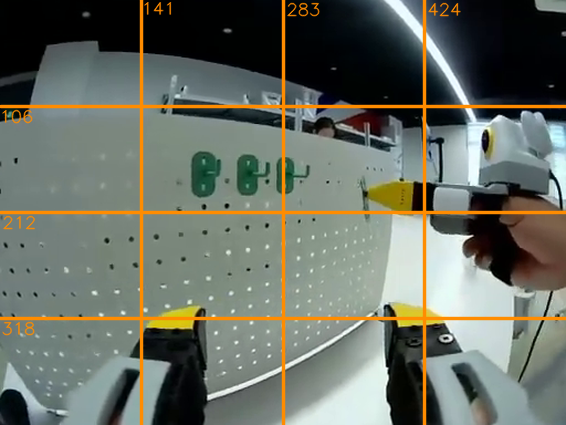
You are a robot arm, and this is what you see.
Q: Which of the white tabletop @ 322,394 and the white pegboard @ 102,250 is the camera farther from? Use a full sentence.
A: As for the white tabletop @ 322,394 and the white pegboard @ 102,250, the farther away is the white tabletop.
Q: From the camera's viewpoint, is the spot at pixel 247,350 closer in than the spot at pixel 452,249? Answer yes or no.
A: yes
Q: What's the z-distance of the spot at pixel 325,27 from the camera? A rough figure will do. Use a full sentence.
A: The distance between the lens and the spot at pixel 325,27 is 78 inches.
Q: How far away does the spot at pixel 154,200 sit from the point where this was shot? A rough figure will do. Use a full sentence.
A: The image puts the spot at pixel 154,200 at a depth of 8 inches.
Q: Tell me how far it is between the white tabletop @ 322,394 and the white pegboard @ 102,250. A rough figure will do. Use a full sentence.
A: The estimated distance from the white pegboard @ 102,250 to the white tabletop @ 322,394 is 14 inches.
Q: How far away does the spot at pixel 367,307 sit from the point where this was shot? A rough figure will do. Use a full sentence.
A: Relative to the camera, the spot at pixel 367,307 sits at a depth of 18 inches.
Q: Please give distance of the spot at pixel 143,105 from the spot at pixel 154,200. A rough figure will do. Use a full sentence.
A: distance from the spot at pixel 143,105 to the spot at pixel 154,200 is roughly 104 inches
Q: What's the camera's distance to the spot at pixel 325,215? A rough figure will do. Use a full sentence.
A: The image puts the spot at pixel 325,215 at a depth of 13 inches.
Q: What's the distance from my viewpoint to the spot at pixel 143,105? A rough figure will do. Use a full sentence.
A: The distance from the camera to the spot at pixel 143,105 is 82 inches.
